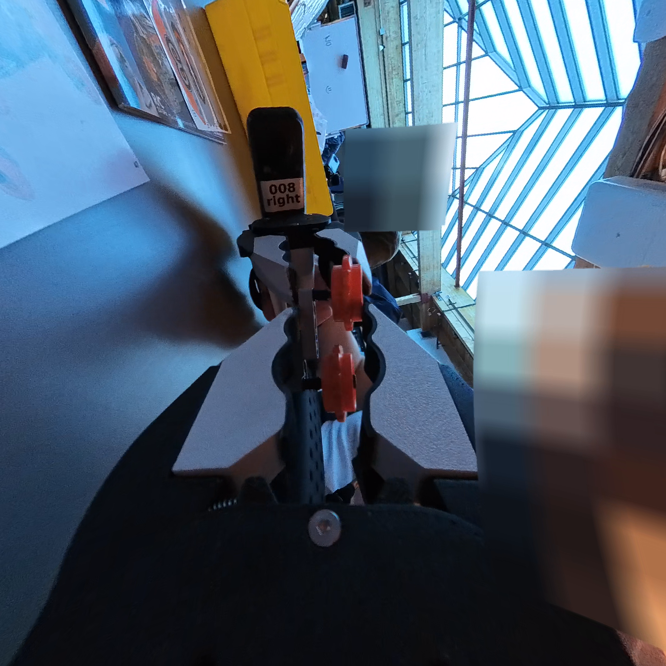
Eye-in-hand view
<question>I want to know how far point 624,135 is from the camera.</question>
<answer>around 191.8 centimetres</answer>
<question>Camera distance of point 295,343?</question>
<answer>around 13.9 centimetres</answer>
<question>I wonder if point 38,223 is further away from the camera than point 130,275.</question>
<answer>no</answer>
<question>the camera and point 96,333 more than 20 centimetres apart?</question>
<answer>no</answer>
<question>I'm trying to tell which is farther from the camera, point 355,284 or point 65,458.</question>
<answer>point 355,284</answer>
